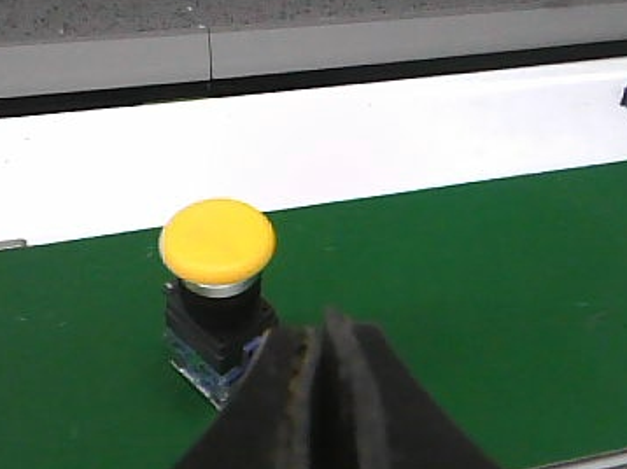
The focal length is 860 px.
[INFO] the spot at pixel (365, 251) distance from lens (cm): 38.7
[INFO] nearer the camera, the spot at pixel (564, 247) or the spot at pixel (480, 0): spot at pixel (564, 247)
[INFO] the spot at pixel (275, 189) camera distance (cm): 51.4
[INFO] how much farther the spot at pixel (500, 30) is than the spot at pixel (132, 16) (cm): 8.4
